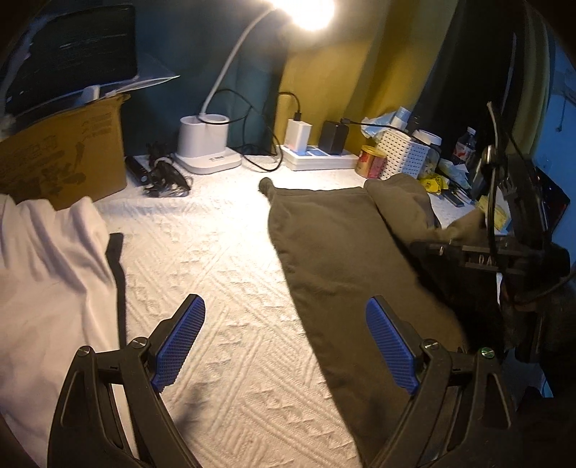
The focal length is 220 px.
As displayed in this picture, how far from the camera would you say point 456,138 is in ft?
1.764

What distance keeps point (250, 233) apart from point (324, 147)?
0.949 feet

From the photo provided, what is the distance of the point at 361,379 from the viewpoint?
0.131 m

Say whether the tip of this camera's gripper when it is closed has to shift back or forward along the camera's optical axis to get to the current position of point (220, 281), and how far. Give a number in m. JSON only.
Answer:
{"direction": "forward", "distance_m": 0.046}

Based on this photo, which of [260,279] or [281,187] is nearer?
[260,279]

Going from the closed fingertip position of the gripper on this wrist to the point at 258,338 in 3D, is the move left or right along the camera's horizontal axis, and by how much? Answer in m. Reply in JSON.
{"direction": "left", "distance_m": 0.020}

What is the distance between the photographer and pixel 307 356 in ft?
0.473

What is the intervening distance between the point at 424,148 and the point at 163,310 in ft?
1.741

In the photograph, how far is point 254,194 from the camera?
0.951 ft

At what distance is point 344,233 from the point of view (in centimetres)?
26.1

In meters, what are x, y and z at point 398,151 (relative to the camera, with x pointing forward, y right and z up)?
(0.393, 0.232, 0.179)

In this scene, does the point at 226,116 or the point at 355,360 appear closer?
the point at 355,360

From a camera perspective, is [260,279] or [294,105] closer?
[260,279]

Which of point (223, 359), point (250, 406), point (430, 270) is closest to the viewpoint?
point (250, 406)

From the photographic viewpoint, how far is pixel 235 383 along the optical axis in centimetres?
11.8

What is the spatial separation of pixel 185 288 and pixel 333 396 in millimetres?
140

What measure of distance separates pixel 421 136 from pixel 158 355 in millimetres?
569

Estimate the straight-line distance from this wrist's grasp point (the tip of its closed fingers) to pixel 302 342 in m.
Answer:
0.050

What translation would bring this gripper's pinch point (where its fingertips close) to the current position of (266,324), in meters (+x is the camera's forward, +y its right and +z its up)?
(0.027, -0.015, -0.031)

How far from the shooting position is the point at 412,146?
1.221ft

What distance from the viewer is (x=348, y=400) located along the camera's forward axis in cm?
11.9

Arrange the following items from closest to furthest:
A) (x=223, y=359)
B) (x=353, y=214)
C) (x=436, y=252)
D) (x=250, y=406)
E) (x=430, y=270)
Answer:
1. (x=250, y=406)
2. (x=223, y=359)
3. (x=436, y=252)
4. (x=430, y=270)
5. (x=353, y=214)

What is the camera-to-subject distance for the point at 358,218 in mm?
297

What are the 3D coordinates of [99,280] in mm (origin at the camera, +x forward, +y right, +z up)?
(121, -144, -33)

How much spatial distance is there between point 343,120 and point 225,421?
0.479 meters

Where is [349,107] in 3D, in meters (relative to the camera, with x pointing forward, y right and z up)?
(0.401, 0.134, 0.281)

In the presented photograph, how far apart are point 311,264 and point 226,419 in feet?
0.501
